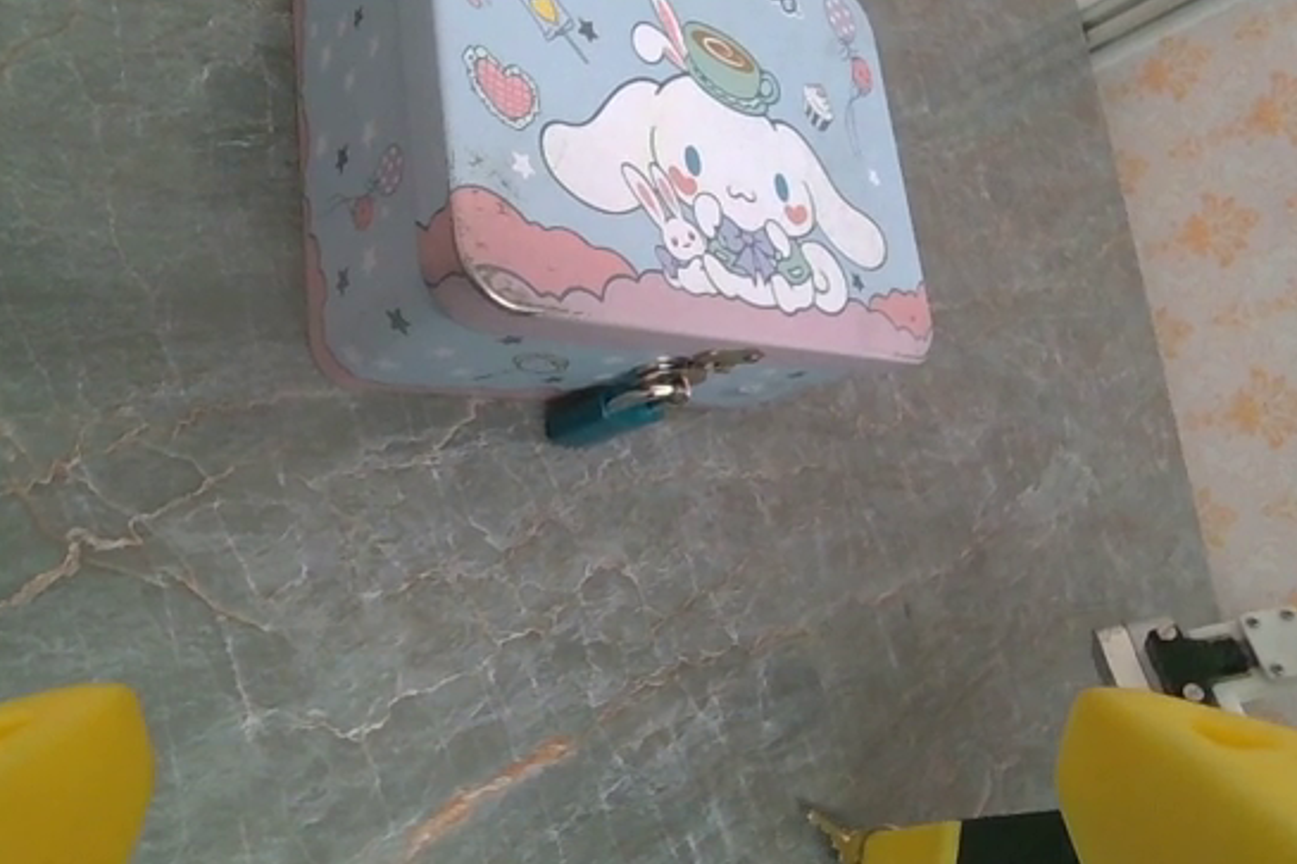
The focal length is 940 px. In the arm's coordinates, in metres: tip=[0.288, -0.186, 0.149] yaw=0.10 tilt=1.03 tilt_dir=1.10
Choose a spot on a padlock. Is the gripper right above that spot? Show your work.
Padlock: at (608, 412)
Going straight down, the gripper lands at: (159, 732)
Offset right in the image ≈ 0.099 m
Offset up in the image ≈ 0.084 m
Image right, in the arm's axes = (cos(yaw), sin(yaw)) = (cos(0.10), sin(0.10)) = (0.995, 0.100)
Image up, in the arm's axes = (-sin(yaw), cos(yaw)) = (-0.100, 0.995)
Move = offset right × image right + offset up × image up = 0.099 × (0.995, 0.100) + 0.084 × (-0.100, 0.995) = (0.090, 0.093) m
Target = tip + move = (0.288, -0.186) + (0.090, 0.093) = (0.378, -0.093) m
Length of the move = √(0.090² + 0.093²) = 0.129 m
Lined up (within 0.02 m)? 0.129 ≥ 0.02, so no
